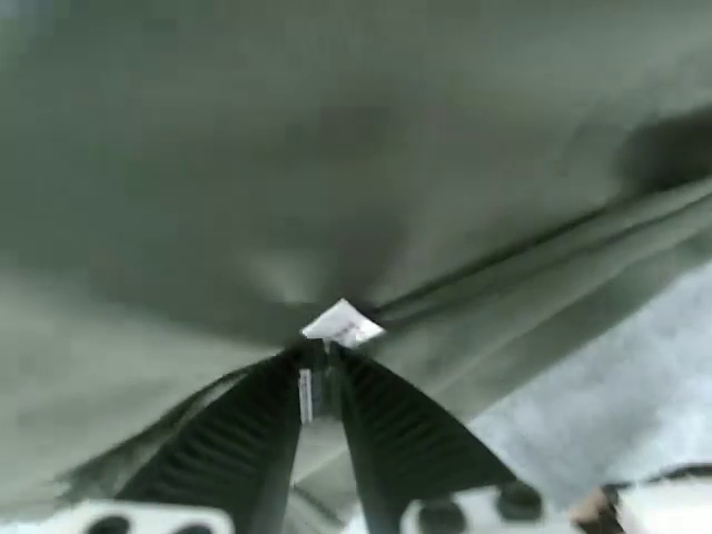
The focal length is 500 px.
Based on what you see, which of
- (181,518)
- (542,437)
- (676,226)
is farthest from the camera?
(542,437)

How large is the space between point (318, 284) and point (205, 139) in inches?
1.71

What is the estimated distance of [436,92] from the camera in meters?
0.10

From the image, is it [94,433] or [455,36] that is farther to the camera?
[94,433]

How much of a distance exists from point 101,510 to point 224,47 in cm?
7.8

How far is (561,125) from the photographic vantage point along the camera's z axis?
0.364ft

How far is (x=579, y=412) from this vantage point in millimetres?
177

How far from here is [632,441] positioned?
19.5 centimetres

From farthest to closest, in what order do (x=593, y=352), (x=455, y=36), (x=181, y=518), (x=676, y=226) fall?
(x=593, y=352) → (x=676, y=226) → (x=455, y=36) → (x=181, y=518)

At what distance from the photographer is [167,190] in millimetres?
102

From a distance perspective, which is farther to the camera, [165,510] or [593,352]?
[593,352]

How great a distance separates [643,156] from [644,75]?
0.065 feet

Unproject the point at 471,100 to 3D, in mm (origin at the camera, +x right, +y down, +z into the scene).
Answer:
(24, -35, 104)

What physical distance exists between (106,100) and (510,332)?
11.6cm

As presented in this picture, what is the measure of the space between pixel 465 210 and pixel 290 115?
0.153 feet

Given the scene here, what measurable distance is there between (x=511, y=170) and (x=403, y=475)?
70 mm

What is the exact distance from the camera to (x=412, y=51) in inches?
3.79

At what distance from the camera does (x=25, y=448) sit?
5.24 inches

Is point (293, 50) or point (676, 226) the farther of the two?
point (676, 226)

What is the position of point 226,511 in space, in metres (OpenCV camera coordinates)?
(-0.020, 0.038, 0.079)

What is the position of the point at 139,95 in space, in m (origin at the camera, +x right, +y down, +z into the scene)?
(-0.039, -0.031, 0.091)

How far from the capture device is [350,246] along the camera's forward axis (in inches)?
4.66

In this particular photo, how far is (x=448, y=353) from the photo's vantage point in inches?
5.68
